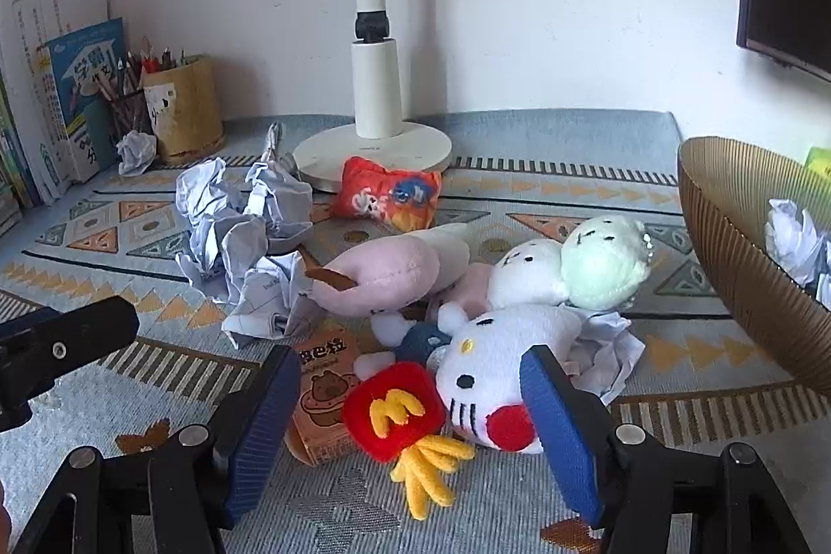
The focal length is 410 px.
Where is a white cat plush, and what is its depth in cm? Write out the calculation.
Location: (526, 274)
Edge pixels: (490, 276), (561, 270)
Apparent size = sqrt((561 - 490)^2 + (276 - 270)^2) = 71 px
Physical size: about 3.2 cm
Distance from the camera = focal length * physical size / apparent size = 410 * 3.2 / 71 = 18.5 cm
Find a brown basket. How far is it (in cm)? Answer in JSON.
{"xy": [730, 181], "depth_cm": 25.9}
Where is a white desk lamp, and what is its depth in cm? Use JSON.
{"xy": [378, 135], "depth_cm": 40.9}
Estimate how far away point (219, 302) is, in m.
0.23
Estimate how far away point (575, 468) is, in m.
0.07
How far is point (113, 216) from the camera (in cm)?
34.7
